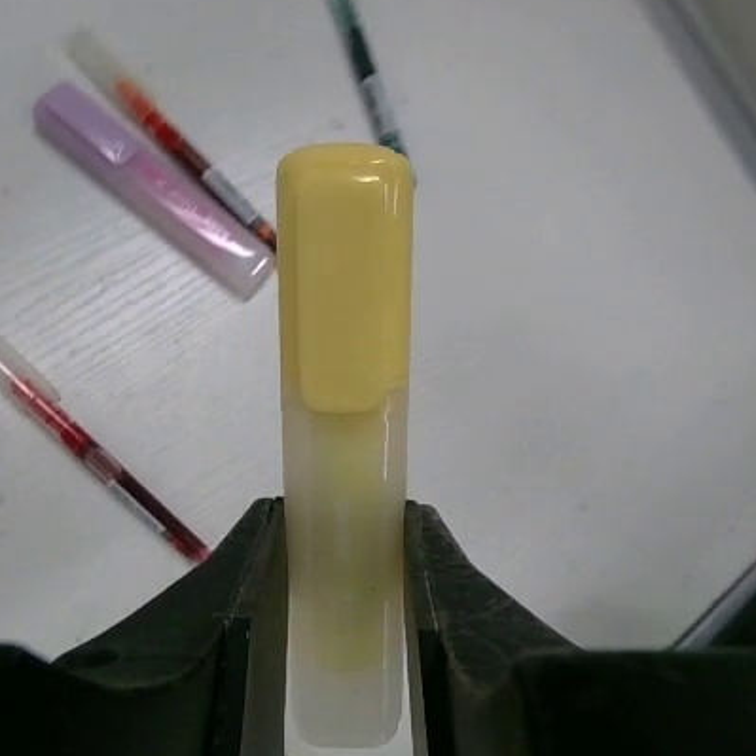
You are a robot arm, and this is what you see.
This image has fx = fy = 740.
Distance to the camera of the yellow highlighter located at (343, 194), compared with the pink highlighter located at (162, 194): closer.
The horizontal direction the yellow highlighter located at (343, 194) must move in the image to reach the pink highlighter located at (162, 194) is left.
